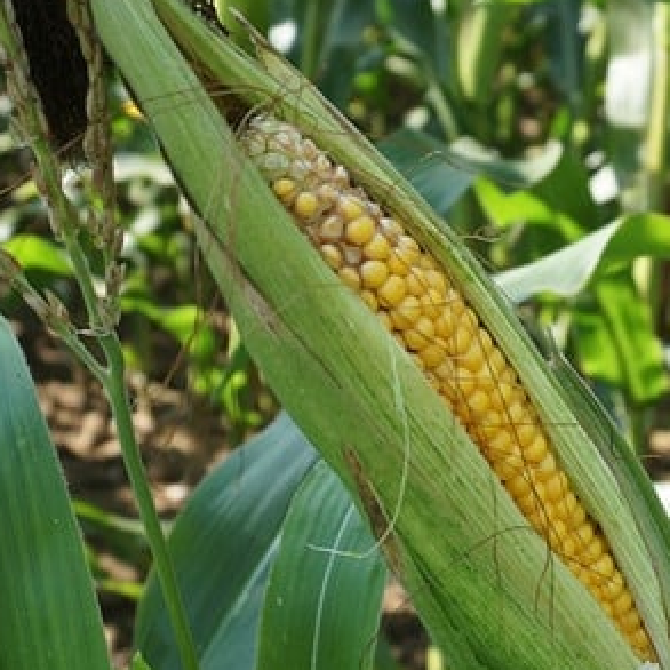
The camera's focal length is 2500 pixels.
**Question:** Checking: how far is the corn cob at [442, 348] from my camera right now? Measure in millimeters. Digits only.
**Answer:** 541

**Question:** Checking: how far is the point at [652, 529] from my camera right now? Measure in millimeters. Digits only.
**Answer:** 560

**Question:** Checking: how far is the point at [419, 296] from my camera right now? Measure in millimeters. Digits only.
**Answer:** 541

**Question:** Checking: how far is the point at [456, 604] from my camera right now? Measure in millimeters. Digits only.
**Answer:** 543

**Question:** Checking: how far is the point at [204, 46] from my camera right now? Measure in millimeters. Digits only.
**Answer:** 533

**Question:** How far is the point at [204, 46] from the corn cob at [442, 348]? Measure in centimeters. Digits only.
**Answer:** 8.2

